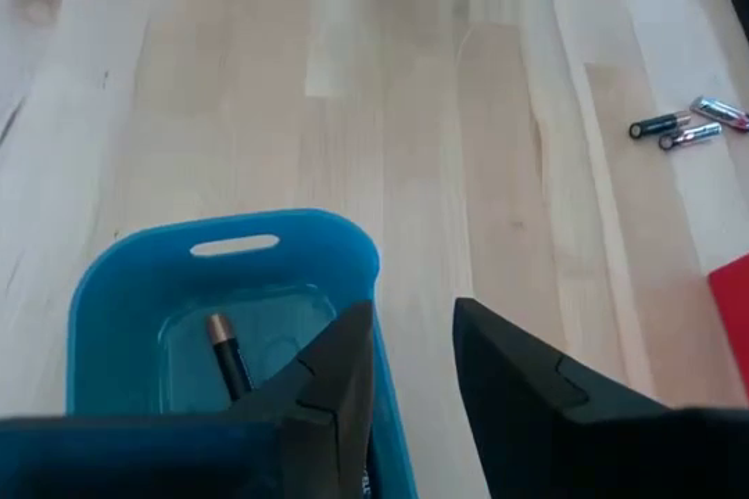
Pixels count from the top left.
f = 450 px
If this photo were flipped top-to-bottom, on which side would the small battery at (688, 136) appear, left or right? -> right
Which side of centre, right or left, is the only one the small battery at (688, 136) is present in? -> right
